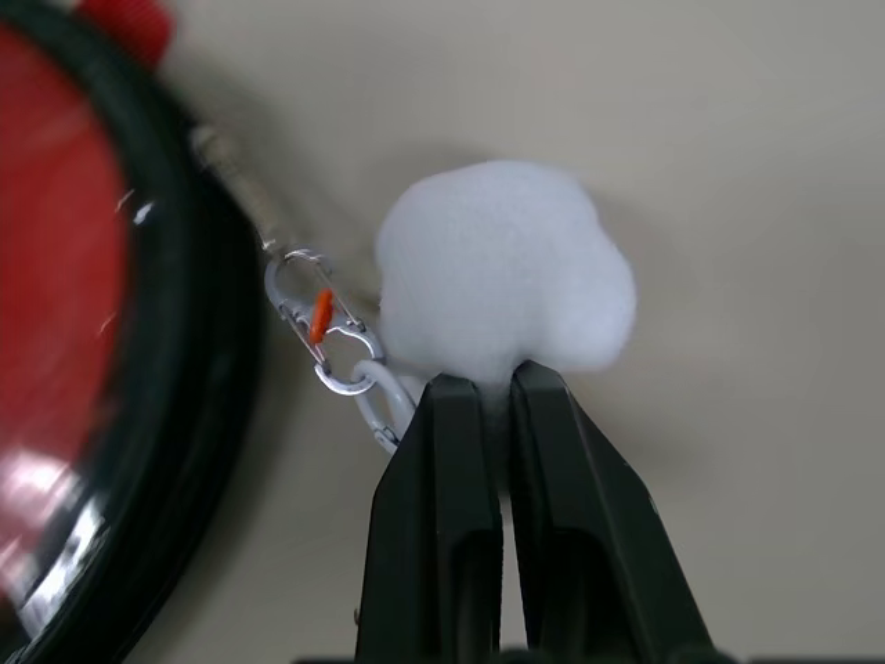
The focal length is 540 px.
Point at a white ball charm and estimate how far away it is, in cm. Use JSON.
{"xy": [501, 271], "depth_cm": 8.8}
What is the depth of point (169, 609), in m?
0.116
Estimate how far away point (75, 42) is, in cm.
12.7
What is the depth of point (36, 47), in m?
0.129
